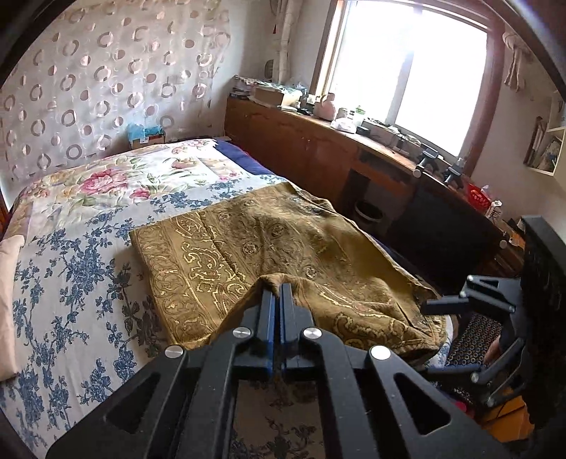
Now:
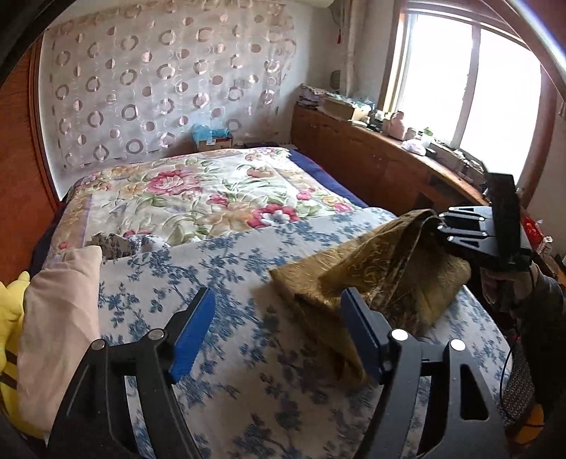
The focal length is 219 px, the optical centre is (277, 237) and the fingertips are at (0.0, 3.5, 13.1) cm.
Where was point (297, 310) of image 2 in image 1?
[144, 267]
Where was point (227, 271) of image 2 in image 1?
[101, 239]
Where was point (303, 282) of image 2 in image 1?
[153, 241]
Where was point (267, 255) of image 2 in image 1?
[137, 223]
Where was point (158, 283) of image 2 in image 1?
[53, 255]
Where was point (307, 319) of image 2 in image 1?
[149, 273]
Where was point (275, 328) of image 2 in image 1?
[126, 283]
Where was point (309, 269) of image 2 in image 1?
[163, 231]
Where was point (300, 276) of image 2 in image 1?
[153, 236]
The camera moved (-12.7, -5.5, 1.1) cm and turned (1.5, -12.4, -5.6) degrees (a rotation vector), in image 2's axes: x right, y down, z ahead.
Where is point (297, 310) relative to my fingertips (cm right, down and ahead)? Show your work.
In image 1: (144, 267)
Lens distortion: too large to triangulate
Estimated depth: about 23.2 cm
Right of the camera: about 2.2 cm
Down from the camera: about 8.1 cm
From the fingertips = (right, down, depth) - fingertips = (2.2, 8.1, 23.2) - (0.0, 3.5, 13.1) = (2.2, 4.6, 10.1) cm
Between the fingers? no
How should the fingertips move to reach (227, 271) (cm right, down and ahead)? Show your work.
In image 1: (101, 239)
Lens distortion: too large to triangulate
Estimated depth: about 27.1 cm
Right of the camera: about -6.3 cm
Down from the camera: about 4.4 cm
From the fingertips = (right, down, depth) - fingertips = (-6.3, 4.4, 27.1) - (0.0, 3.5, 13.1) = (-6.3, 0.9, 14.0) cm
Between the fingers? no
